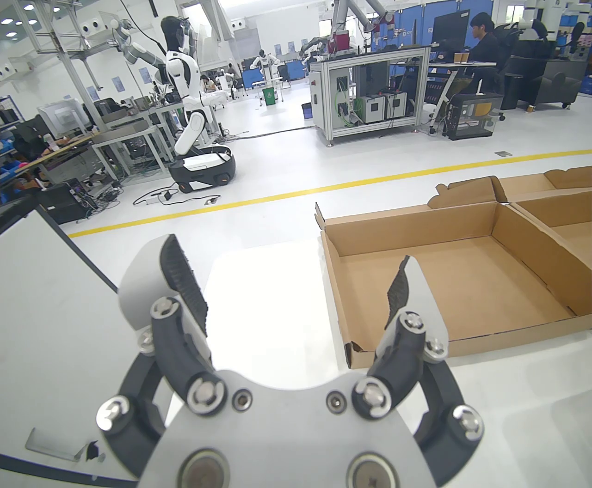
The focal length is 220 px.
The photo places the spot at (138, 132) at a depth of 9 ft.
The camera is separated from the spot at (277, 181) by 8 ft.
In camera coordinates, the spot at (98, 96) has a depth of 11 ft.
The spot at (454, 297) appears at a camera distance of 1 ft.
